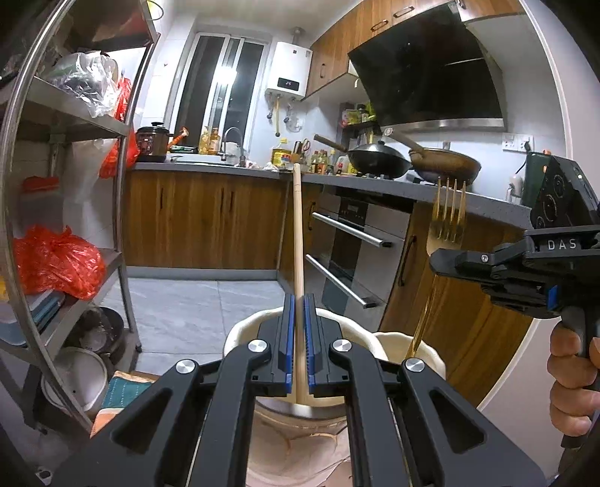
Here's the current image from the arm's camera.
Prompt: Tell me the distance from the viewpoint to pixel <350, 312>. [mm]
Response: roughly 858 mm

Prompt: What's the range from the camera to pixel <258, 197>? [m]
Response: roughly 1.511 m

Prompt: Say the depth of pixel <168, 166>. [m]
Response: roughly 1.217 m

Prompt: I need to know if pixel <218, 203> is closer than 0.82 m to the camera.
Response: nope

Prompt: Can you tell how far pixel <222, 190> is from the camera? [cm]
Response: roughly 140.6 cm

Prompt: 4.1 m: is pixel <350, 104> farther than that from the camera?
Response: nope

